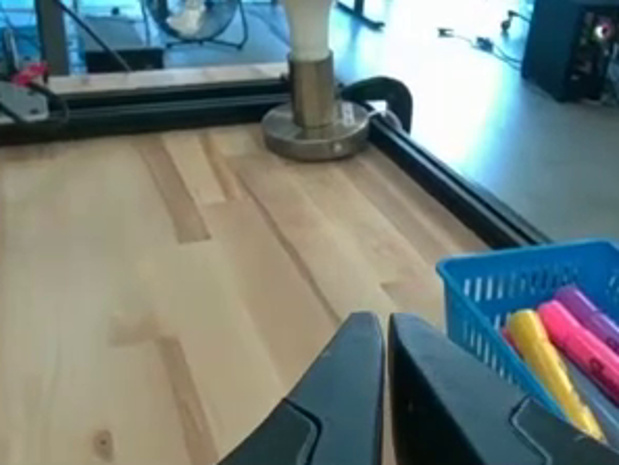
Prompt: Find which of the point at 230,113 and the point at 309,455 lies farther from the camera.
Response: The point at 230,113.

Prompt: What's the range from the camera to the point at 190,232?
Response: 0.479 metres.

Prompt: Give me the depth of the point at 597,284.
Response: 0.361 metres.

